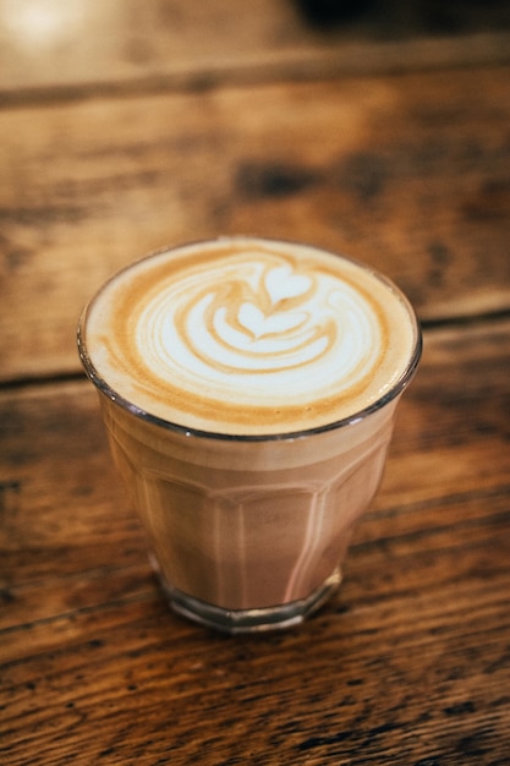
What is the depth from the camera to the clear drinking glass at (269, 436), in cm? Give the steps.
Opposite edges: (249, 236), (249, 633)
Physical size parallel to the image plane ~ 9.9 cm
Apparent size = 633 - 236 = 397 px
Focal length ~ 1200 px
Depth = focal length * physical size / apparent size = 1200 * 9.9 / 397 = 29.9 cm
